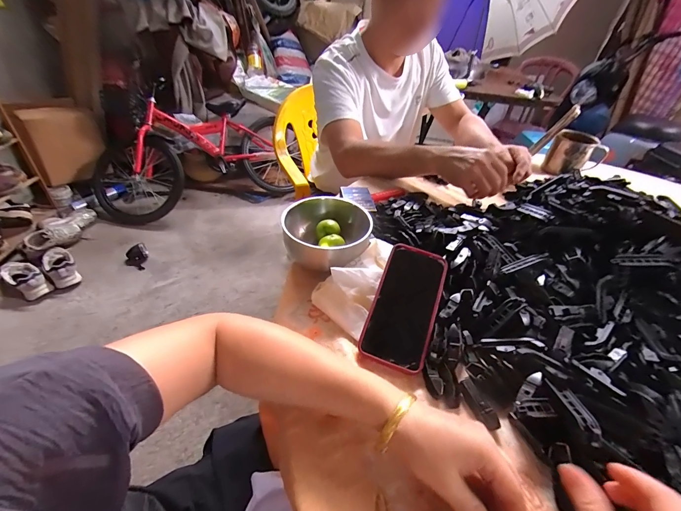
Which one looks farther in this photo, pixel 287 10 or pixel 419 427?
pixel 287 10

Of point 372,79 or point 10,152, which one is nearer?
point 372,79

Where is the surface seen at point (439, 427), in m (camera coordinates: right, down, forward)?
(0.080, 0.139, 0.253)

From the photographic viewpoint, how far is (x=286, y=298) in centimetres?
42.2

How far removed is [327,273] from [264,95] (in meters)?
1.58

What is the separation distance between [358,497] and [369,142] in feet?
2.14

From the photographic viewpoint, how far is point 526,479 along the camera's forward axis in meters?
0.29

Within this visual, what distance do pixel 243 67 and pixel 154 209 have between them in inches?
34.43

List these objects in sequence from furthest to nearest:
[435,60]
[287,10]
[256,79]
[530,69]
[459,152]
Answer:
[530,69], [287,10], [256,79], [435,60], [459,152]

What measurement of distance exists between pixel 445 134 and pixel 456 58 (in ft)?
3.72

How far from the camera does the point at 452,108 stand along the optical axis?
902 millimetres

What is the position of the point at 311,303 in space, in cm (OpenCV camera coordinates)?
(-3.8, 6.3, 41.3)

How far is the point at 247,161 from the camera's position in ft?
5.56

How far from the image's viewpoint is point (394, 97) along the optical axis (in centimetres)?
85.6

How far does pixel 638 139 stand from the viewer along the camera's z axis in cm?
155.0

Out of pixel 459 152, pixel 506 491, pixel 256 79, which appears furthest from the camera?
pixel 256 79

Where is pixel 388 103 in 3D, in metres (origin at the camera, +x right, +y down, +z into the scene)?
(0.131, -0.415, 0.854)

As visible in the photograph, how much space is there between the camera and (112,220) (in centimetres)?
147.8

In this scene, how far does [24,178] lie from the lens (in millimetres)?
1272

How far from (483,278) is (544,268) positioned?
96 millimetres

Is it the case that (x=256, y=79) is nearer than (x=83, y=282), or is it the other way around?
(x=83, y=282)

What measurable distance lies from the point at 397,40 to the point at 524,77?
1.82 metres

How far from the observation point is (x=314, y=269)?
436mm
